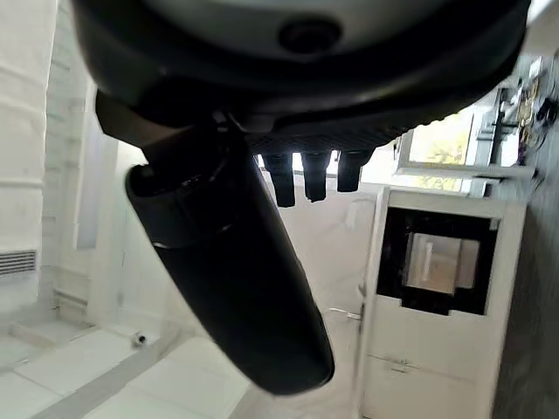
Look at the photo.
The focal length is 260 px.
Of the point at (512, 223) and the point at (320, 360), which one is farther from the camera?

That's the point at (512, 223).

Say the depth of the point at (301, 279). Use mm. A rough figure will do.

That's 79 mm.

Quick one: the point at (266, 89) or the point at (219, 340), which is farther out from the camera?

The point at (219, 340), by depth.

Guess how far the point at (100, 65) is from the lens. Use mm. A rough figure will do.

Around 48 mm.

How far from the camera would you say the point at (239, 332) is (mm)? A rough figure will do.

Its depth is about 76 mm.

